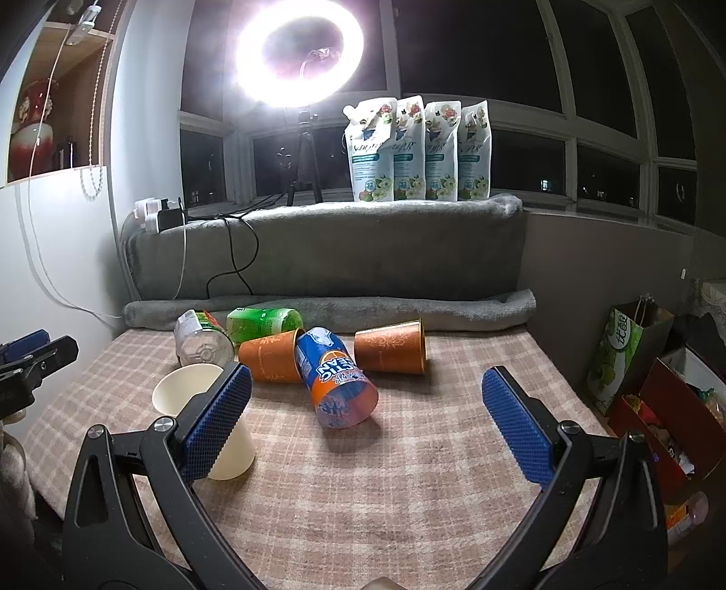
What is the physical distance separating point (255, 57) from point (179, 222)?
384 millimetres

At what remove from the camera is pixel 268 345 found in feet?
1.053

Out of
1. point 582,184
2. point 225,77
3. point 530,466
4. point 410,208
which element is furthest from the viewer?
point 582,184

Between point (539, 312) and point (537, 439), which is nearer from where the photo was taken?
point (537, 439)

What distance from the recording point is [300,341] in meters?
0.327

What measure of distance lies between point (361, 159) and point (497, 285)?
1.155 feet

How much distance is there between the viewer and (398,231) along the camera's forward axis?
0.436 m

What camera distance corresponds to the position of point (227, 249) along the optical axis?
0.463 meters

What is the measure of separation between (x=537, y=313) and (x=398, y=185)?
377mm

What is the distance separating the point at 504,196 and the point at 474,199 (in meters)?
0.097

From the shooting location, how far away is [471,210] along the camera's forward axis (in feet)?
1.373

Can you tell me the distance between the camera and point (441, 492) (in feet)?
0.598

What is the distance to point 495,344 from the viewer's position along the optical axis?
38.6 centimetres

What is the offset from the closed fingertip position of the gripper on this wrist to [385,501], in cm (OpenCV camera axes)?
(1.6, 14.0, 5.1)

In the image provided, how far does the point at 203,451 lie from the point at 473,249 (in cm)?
45.3

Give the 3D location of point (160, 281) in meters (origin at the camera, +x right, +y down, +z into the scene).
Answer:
(-0.450, -0.013, 0.498)

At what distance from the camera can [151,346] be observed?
407 millimetres

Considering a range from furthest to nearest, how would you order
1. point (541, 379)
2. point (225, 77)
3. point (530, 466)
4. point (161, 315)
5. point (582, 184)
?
1. point (582, 184)
2. point (225, 77)
3. point (161, 315)
4. point (541, 379)
5. point (530, 466)

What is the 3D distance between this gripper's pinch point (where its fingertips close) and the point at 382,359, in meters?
0.203

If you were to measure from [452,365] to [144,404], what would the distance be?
1.426 ft

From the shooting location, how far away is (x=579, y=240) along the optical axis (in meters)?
0.416

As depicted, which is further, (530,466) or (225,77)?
(225,77)

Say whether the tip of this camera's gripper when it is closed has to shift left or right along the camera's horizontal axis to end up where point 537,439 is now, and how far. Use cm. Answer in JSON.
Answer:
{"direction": "right", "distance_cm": 4.9}

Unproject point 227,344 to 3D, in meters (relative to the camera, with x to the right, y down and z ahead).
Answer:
(-0.185, 0.077, 0.340)

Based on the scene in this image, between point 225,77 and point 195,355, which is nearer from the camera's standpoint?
point 195,355

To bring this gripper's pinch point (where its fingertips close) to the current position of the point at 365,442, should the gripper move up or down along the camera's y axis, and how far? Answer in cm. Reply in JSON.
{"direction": "down", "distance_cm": 11.8}

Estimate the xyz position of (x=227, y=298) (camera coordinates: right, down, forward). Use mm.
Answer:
(-260, 22, 487)
